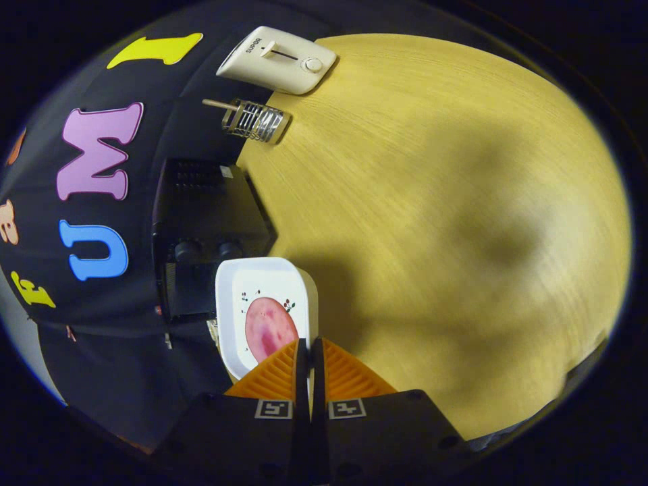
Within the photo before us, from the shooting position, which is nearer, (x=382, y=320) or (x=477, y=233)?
(x=477, y=233)

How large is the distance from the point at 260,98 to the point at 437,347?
73.6 centimetres

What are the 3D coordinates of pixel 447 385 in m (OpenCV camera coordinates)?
(0.138, 0.175, 0.153)

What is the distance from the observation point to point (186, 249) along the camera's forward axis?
0.242 metres

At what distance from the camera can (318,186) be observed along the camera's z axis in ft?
0.810

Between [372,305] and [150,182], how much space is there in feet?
2.239

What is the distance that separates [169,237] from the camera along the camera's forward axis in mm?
226

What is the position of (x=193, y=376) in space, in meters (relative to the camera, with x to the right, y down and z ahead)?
(-0.523, 0.626, 0.588)

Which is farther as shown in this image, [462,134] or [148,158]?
[148,158]

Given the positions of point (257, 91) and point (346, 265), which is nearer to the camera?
point (346, 265)

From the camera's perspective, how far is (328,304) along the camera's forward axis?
25.0 centimetres

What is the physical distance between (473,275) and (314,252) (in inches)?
6.92

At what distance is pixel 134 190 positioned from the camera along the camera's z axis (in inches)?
17.46

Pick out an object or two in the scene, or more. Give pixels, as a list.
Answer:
- white square plate (234,283)

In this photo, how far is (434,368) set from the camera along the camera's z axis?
16.8cm

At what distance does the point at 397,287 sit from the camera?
7.70 inches

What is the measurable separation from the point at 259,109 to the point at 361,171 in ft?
0.719

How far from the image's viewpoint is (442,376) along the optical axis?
6.29 inches
